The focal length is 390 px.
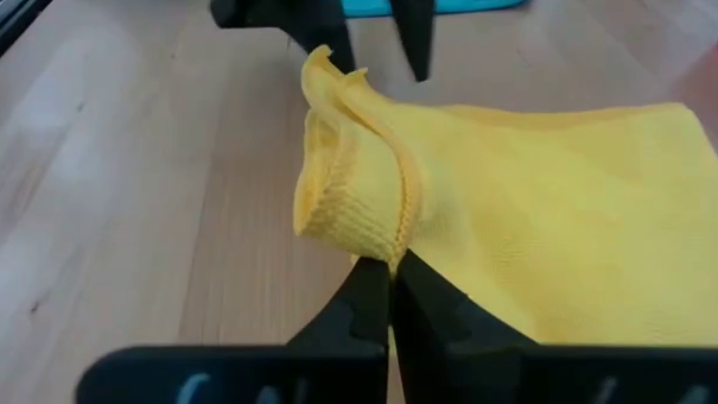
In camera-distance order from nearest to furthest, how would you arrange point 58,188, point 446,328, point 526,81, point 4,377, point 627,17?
point 446,328 → point 4,377 → point 58,188 → point 526,81 → point 627,17

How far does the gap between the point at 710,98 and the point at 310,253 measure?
0.257 m

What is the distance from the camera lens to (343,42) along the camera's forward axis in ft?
0.780

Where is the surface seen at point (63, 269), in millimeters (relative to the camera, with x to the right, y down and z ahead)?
(-138, 31, 179)

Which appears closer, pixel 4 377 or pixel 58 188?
pixel 4 377

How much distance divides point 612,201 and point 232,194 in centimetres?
18.6

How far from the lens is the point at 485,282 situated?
154 mm

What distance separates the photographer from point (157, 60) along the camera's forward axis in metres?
0.290

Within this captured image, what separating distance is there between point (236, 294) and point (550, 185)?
0.152m

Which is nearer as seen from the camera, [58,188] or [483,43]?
[58,188]

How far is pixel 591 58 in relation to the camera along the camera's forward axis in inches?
10.38

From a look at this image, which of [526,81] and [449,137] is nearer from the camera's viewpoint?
[449,137]

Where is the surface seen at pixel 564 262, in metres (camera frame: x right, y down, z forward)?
(0.085, 0.025, 0.159)

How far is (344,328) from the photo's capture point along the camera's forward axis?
62 mm

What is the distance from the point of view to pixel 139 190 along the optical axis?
208 millimetres

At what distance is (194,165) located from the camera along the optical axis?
0.218 meters

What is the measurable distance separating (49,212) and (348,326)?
21.3 centimetres

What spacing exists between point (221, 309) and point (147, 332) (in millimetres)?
30

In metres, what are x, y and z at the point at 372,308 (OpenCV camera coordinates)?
(0.002, 0.019, 0.068)

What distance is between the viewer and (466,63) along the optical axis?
0.267 metres

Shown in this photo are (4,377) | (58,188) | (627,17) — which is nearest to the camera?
(4,377)

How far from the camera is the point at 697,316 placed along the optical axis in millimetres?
144

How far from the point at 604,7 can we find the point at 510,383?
367 millimetres
